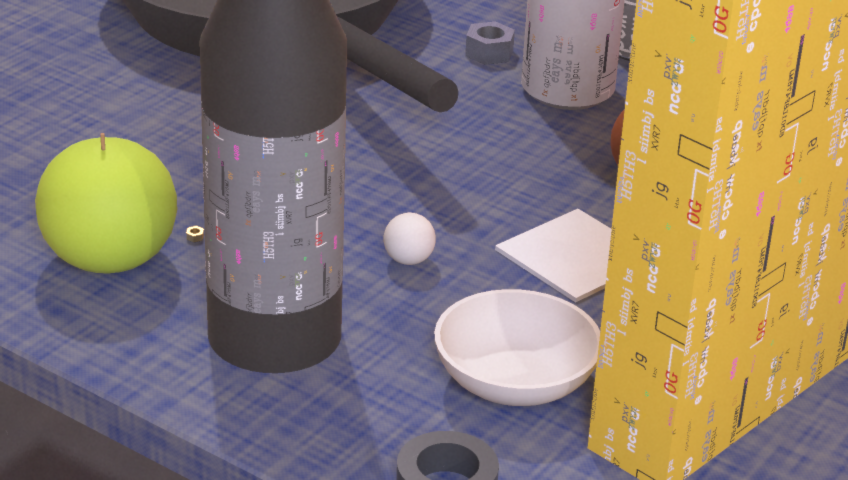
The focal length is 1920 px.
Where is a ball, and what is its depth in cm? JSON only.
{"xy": [409, 238], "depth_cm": 113.6}
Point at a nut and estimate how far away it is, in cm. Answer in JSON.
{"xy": [489, 43], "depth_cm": 136.7}
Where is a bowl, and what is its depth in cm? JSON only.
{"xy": [517, 346], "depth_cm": 108.3}
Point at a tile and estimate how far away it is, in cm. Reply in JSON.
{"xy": [564, 253], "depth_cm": 116.7}
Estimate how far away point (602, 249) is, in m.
1.173
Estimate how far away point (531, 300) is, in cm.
108.6
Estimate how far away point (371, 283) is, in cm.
113.8
